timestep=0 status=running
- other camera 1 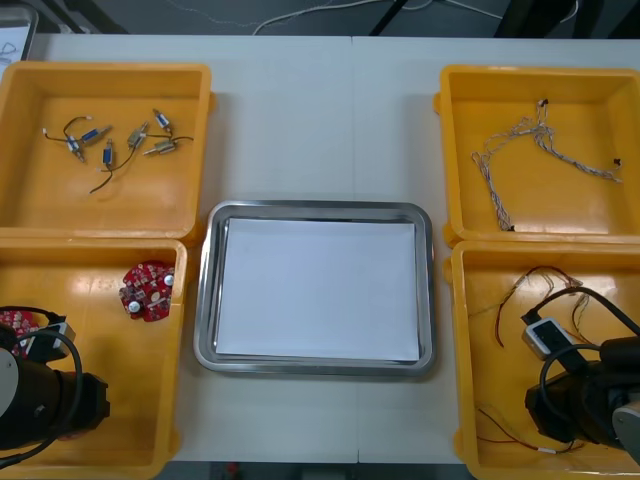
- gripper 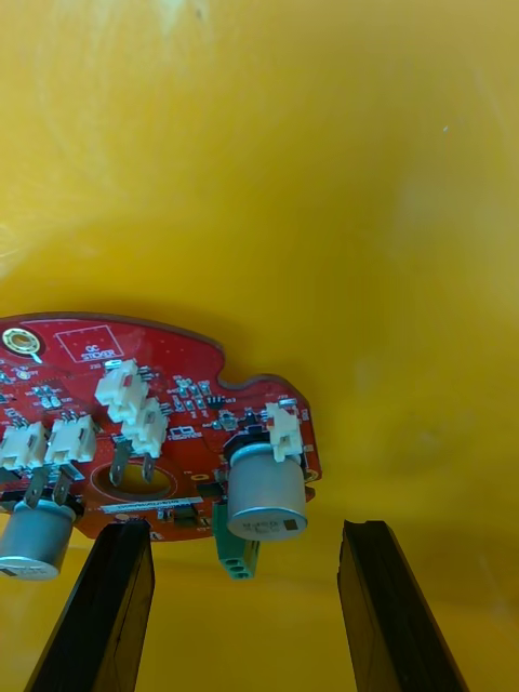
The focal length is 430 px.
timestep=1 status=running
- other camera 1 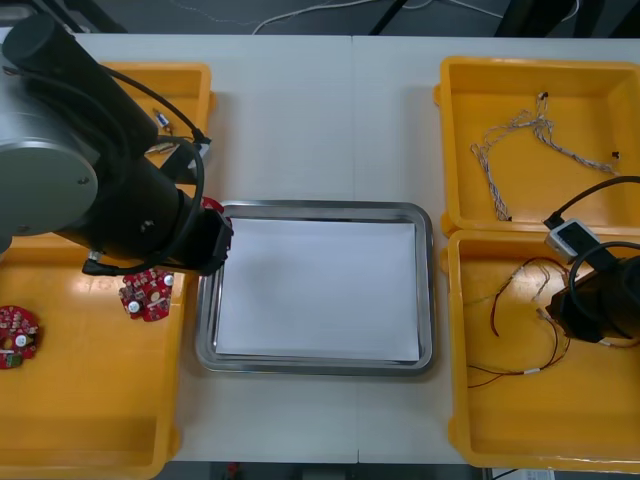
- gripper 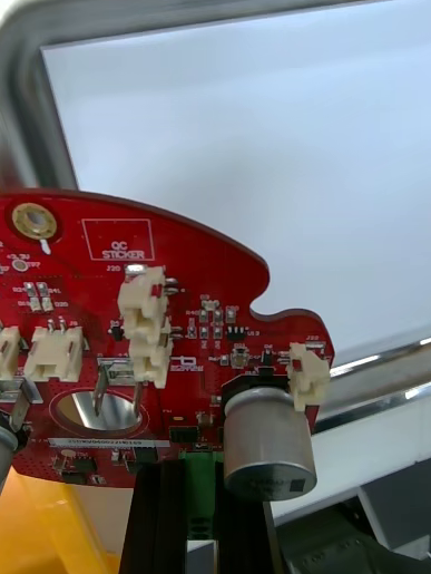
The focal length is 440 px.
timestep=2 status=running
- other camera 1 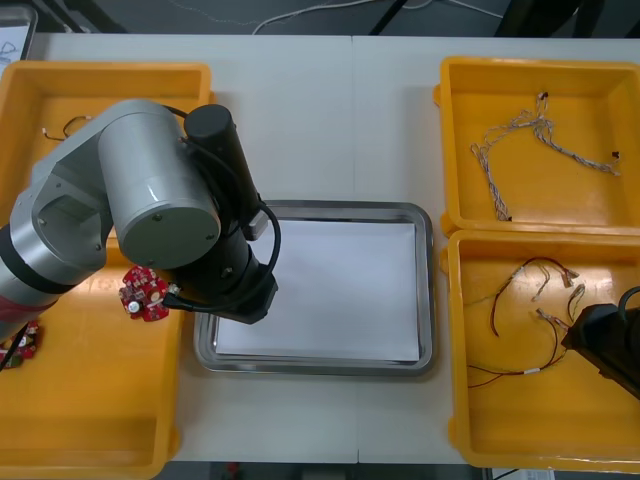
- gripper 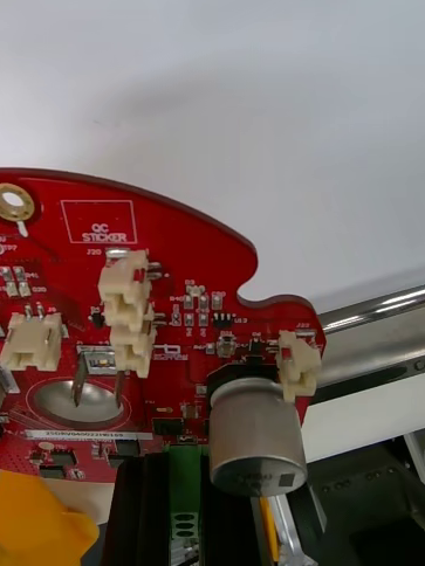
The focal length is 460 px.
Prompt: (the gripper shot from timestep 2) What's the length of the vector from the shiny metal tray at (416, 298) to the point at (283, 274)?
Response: 6.1 centimetres

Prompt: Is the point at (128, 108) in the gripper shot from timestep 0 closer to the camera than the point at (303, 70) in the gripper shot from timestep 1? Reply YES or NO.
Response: YES

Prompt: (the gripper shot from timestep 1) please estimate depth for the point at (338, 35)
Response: 20.7 centimetres

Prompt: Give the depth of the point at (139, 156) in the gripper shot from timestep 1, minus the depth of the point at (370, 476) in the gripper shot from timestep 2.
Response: -32.2 centimetres

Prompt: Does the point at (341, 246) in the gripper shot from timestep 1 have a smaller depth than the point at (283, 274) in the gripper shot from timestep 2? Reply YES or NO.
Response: NO

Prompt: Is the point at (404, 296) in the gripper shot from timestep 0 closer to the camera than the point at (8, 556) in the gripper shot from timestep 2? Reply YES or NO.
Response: YES

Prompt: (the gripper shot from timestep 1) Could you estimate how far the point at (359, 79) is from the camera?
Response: 22.0 centimetres

